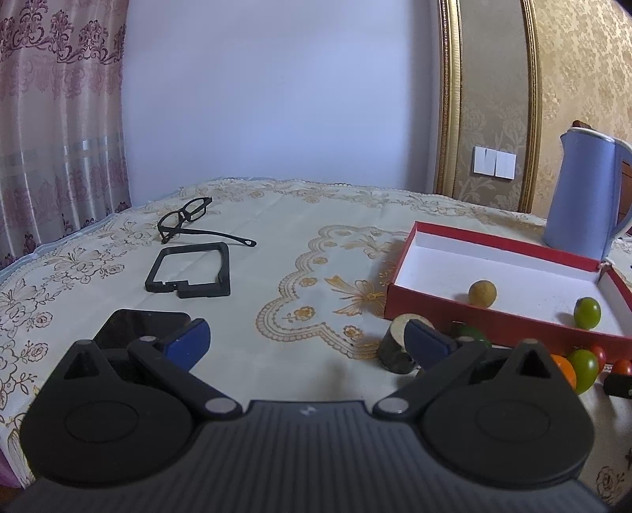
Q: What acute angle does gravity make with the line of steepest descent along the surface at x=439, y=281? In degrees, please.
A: 89
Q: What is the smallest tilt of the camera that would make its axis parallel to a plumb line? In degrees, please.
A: 64
